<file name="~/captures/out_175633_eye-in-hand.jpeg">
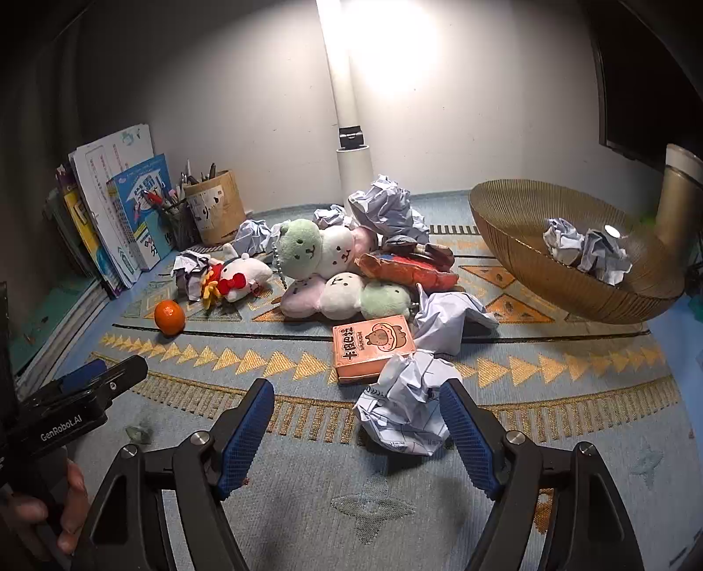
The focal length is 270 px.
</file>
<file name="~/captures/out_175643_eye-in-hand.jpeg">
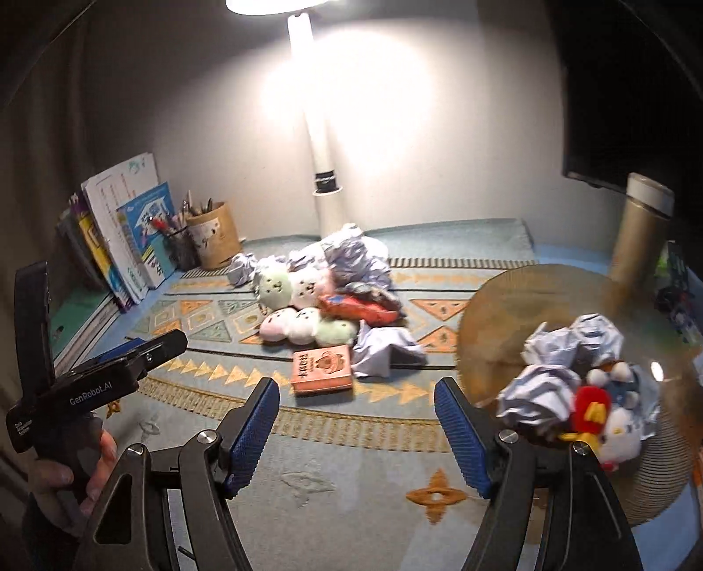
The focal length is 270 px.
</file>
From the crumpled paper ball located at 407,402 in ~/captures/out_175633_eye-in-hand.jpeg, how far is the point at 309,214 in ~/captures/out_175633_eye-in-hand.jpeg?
40.0 centimetres
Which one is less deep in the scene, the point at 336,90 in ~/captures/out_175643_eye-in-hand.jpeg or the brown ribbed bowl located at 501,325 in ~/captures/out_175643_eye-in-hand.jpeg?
the brown ribbed bowl located at 501,325 in ~/captures/out_175643_eye-in-hand.jpeg
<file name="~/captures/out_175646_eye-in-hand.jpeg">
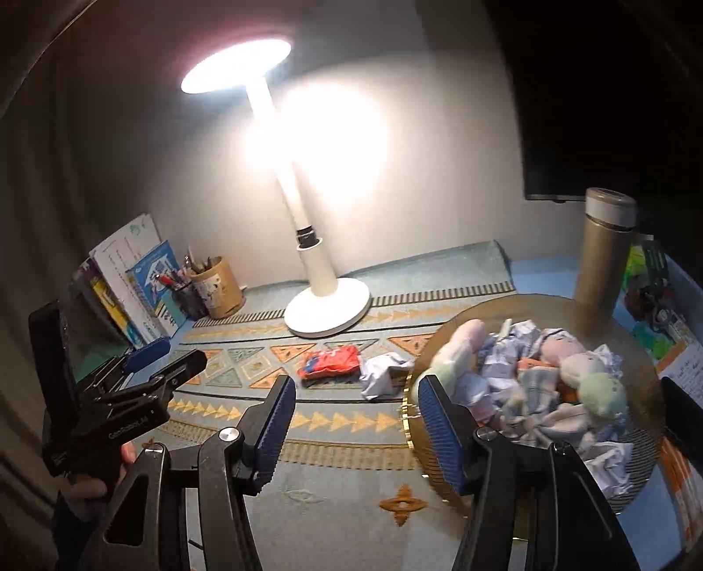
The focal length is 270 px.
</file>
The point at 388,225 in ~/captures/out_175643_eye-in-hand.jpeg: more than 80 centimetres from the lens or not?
no
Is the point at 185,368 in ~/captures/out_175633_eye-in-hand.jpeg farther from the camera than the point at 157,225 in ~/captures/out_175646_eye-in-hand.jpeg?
no
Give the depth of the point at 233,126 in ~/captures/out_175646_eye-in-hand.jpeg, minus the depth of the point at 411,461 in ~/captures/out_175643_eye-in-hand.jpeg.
20.7 centimetres
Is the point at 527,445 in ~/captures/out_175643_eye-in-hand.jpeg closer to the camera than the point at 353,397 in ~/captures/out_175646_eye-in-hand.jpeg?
yes
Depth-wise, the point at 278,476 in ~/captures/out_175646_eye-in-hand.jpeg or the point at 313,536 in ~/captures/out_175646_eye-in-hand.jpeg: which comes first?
the point at 313,536 in ~/captures/out_175646_eye-in-hand.jpeg
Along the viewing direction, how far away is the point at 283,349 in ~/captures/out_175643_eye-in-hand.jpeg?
30.2 centimetres
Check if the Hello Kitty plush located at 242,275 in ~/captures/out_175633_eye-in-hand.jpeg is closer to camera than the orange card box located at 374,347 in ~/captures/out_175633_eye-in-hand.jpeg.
no
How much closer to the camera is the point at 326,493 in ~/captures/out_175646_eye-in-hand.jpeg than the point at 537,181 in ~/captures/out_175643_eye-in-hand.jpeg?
12.5 centimetres
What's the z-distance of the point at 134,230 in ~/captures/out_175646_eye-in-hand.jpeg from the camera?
48.1 centimetres
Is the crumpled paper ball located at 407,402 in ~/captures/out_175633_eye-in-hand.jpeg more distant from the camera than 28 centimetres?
no
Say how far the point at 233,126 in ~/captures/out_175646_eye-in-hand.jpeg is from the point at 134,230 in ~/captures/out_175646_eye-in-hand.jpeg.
35.8 centimetres
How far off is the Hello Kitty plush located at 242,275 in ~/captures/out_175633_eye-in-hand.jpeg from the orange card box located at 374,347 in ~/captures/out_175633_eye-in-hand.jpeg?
16.4 centimetres
